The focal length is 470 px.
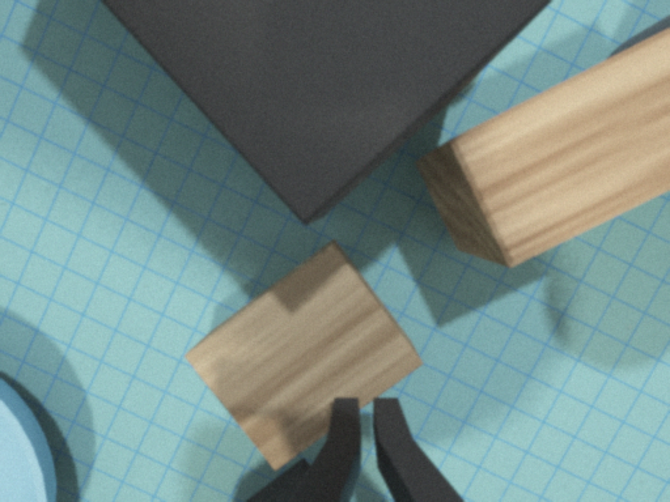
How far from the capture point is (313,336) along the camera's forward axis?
149 millimetres

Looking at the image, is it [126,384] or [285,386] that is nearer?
[285,386]

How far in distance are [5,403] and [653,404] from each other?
0.761 ft

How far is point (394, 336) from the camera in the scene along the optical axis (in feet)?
0.488

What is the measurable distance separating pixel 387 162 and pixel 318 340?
2.78 inches

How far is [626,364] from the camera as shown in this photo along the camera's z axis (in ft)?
0.588

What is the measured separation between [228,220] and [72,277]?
0.064 metres

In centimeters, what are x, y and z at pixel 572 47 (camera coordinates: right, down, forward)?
(8.6, -7.3, 17.0)

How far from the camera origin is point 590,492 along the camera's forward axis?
0.603ft

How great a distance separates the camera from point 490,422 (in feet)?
0.597

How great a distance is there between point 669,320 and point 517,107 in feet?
0.391

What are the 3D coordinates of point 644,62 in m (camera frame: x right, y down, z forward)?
(0.076, -0.046, 0.115)

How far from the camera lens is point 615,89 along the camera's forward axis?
0.115 meters

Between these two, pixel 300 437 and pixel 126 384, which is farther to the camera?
pixel 126 384

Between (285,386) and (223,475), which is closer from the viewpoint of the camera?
(285,386)

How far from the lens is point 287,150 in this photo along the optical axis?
0.292ft

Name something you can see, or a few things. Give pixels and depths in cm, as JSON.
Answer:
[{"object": "block", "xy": [304, 353], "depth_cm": 14.9}]

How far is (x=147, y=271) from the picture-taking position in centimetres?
17.8
